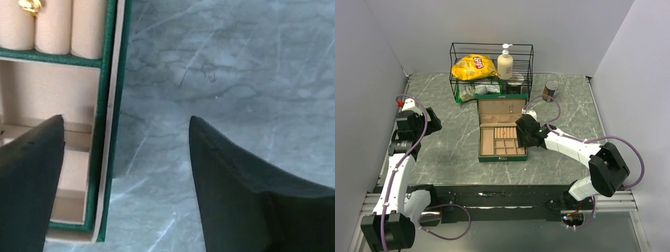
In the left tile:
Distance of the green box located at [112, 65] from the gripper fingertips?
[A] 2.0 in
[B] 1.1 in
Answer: B
